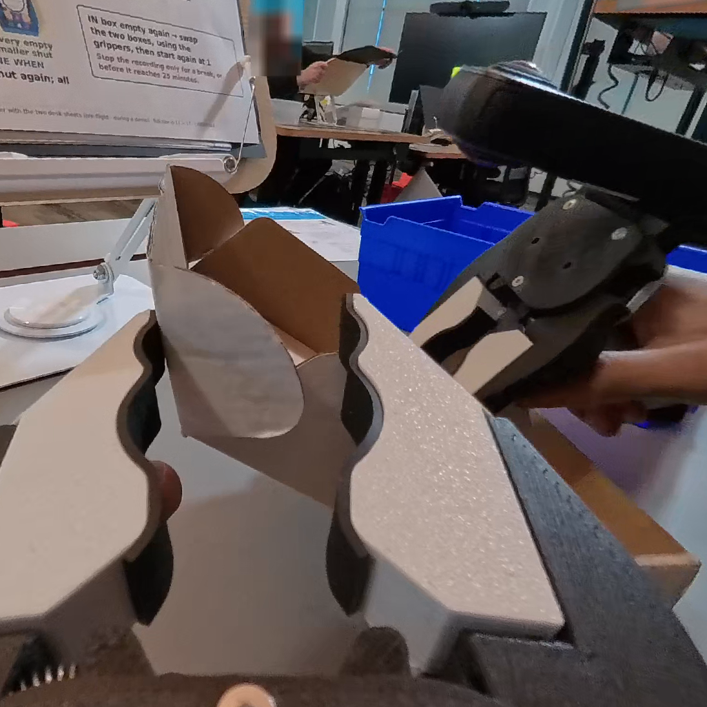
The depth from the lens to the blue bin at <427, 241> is 474 mm.
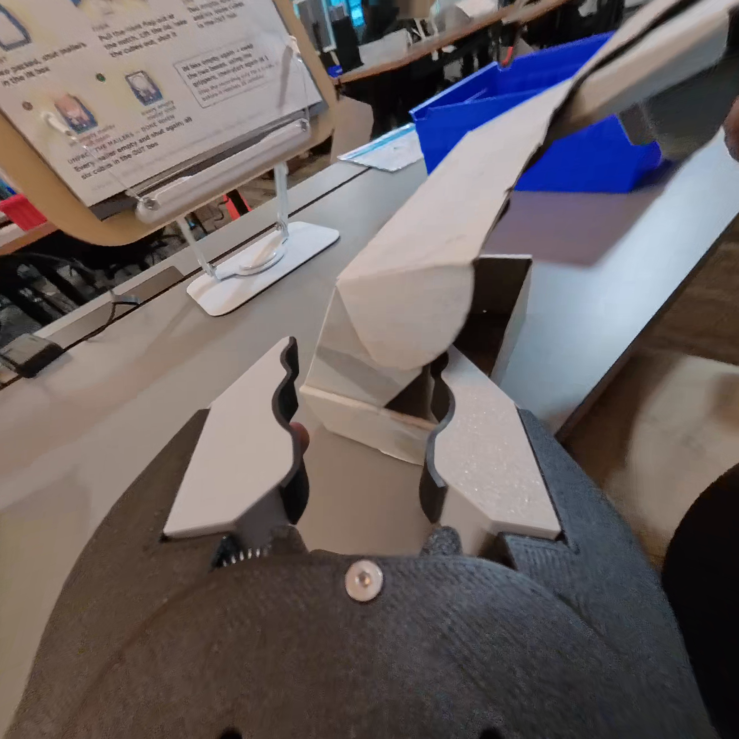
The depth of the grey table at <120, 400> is 343 mm.
